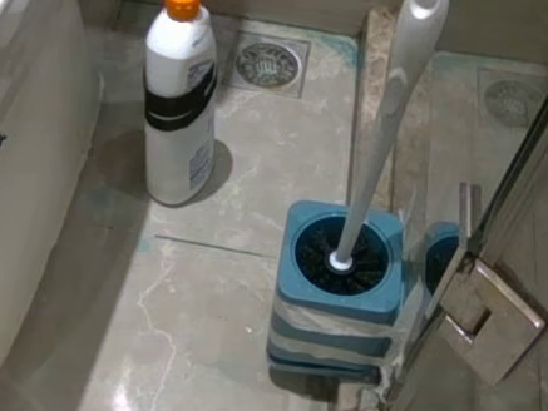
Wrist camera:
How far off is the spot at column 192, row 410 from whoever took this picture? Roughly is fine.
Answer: 76 cm
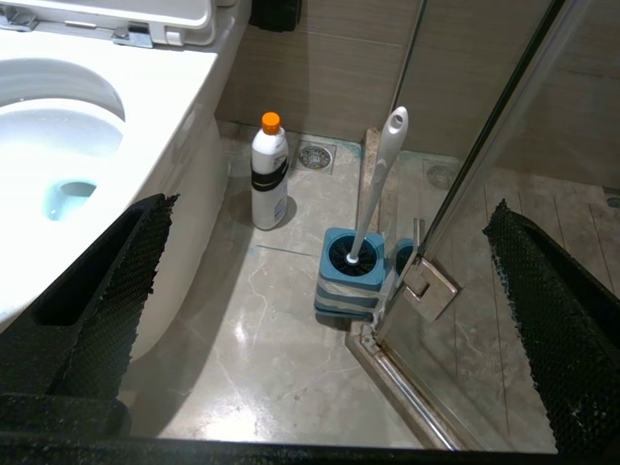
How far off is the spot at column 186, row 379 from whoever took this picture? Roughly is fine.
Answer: 70 cm
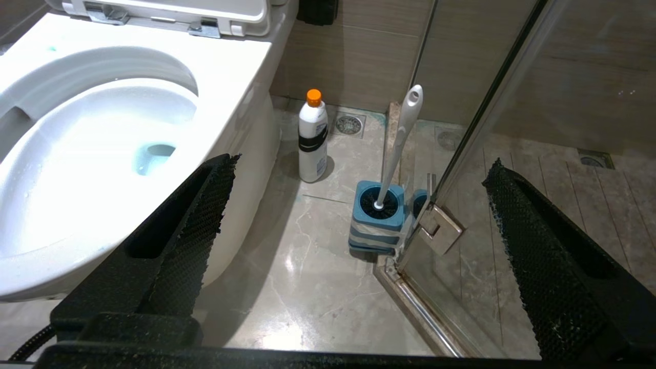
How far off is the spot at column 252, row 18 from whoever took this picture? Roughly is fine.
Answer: 53 cm
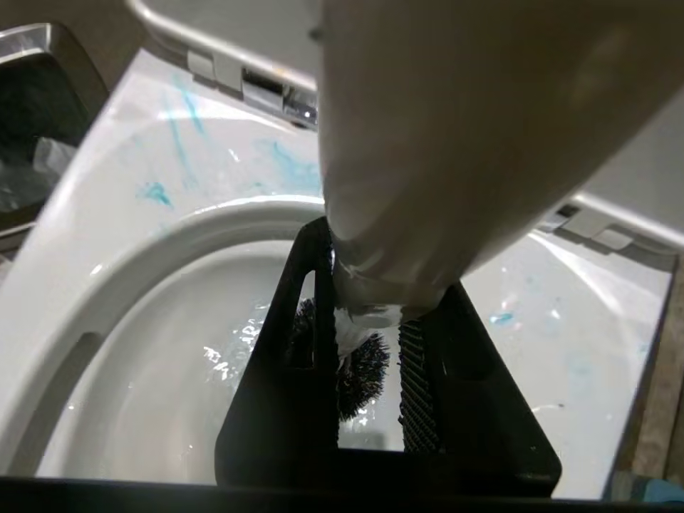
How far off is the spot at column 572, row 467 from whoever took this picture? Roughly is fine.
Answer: 27 cm
